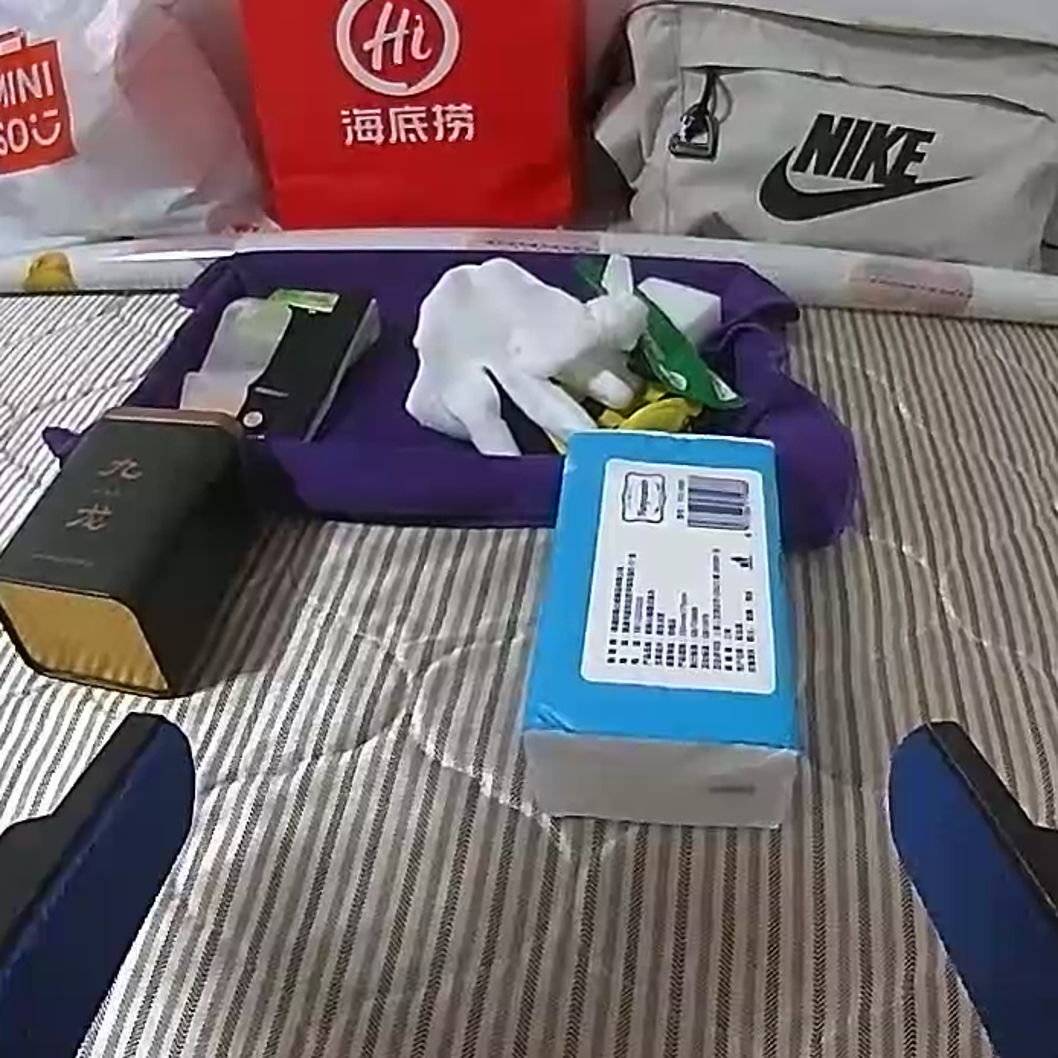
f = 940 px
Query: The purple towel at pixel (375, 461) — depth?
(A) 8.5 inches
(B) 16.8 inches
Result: B
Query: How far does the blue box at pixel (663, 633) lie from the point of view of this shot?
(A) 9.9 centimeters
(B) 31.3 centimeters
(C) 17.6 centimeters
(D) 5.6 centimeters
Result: B
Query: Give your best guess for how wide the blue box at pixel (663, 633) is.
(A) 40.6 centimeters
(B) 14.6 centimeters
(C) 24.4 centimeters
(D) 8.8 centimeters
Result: D
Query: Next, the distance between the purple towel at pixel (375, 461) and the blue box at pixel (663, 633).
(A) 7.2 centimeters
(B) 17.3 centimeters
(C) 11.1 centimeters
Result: B
